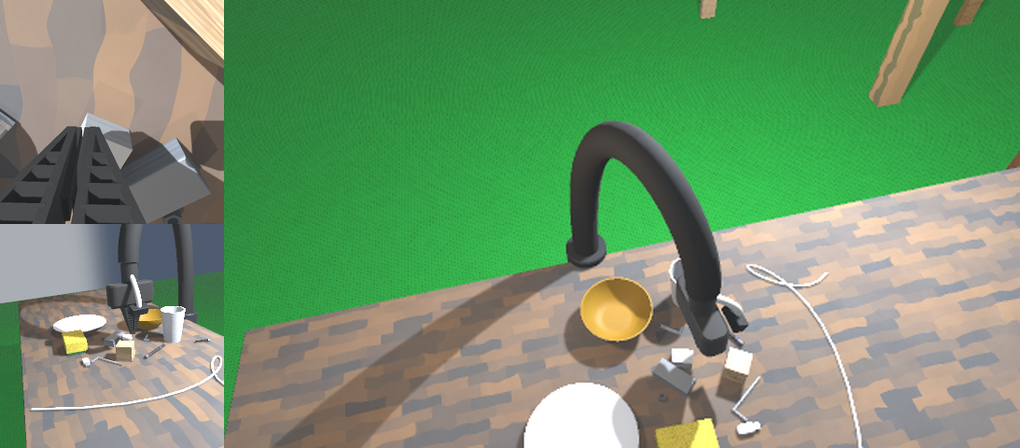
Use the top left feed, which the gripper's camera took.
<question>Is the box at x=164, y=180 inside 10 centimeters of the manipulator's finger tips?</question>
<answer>Yes.</answer>
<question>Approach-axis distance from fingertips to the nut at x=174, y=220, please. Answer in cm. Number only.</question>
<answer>3.3</answer>
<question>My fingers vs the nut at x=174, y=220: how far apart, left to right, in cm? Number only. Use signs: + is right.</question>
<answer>6.1</answer>
